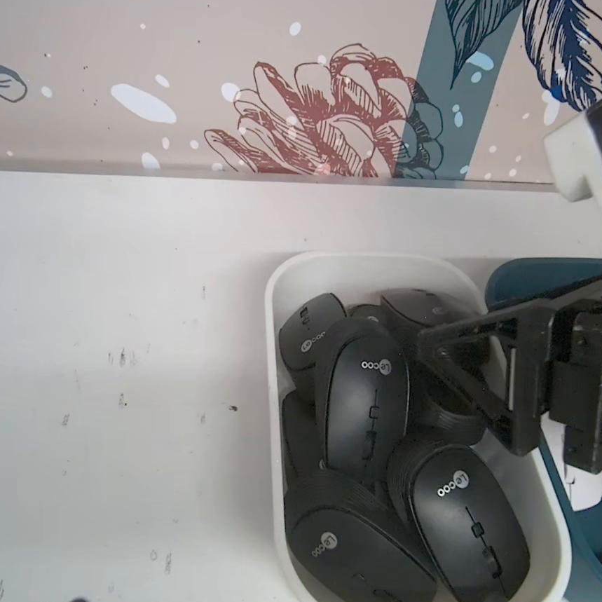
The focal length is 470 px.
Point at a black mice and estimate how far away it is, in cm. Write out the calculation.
Pixel: (447, 493)
Edge pixels: (422, 541), (501, 490)
Size in the image = √((501 - 422)² + (541 - 490)²) = 94 px
True size ≈ 5.4 cm
Depth = focal length × true size / size in the image = 470 × 5.4 / 94 = 27.0 cm
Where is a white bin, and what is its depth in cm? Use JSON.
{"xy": [349, 274], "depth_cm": 37.9}
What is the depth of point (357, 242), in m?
0.469
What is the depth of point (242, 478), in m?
0.331
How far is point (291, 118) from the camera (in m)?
0.508
